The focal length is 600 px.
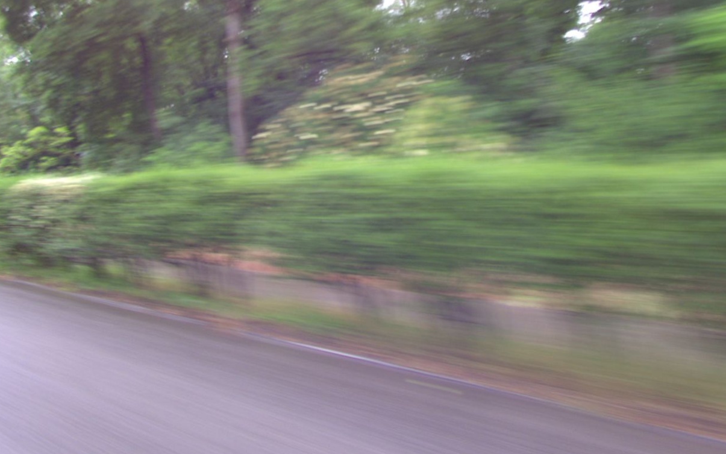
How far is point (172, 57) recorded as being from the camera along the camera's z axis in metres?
26.6

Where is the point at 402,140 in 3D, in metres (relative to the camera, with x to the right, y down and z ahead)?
(0.83, -1.78, 12.75)

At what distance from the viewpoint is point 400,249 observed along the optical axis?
5278 mm

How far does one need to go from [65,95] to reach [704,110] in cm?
1721

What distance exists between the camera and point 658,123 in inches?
393

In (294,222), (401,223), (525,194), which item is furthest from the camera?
(294,222)

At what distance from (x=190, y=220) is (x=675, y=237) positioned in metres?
5.05

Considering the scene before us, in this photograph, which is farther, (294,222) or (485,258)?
(294,222)

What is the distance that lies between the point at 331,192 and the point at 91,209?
178 inches

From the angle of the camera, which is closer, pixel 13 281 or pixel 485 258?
pixel 485 258

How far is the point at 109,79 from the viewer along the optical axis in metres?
24.1

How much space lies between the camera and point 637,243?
4140 millimetres

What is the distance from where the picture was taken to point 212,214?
686 cm

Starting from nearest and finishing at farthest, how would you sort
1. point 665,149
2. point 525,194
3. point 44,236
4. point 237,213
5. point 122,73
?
point 525,194
point 237,213
point 44,236
point 665,149
point 122,73

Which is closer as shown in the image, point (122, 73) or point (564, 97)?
point (564, 97)

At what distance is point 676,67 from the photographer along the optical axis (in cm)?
1306

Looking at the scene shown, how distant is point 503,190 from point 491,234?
0.35m

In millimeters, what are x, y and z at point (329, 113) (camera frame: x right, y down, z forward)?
(-779, -2607, 13948)

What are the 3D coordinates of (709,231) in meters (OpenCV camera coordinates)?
(2.16, 0.02, 3.94)

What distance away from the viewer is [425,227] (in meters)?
5.19

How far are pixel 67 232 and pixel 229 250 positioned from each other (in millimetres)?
3659

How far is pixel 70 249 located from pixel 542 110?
10.2 metres

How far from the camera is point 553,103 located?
534 inches
